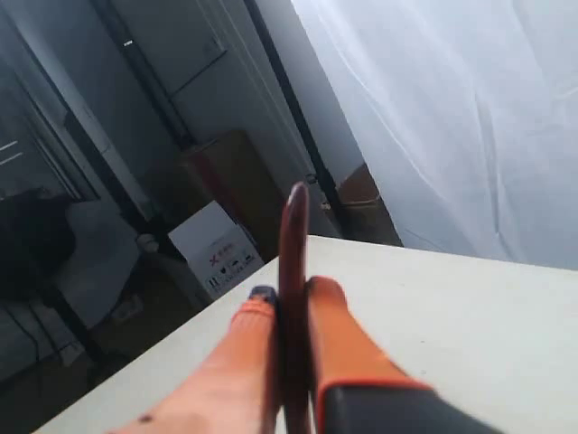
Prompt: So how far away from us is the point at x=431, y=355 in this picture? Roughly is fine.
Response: 0.36 m

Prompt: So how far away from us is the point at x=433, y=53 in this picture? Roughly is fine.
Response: 0.52 m

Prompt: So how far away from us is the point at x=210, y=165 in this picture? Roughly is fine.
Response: 1.55 m

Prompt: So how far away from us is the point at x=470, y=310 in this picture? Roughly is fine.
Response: 0.39 m

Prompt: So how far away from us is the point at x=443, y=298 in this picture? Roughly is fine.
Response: 0.42 m

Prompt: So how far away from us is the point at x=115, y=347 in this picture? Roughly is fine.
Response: 1.53 m

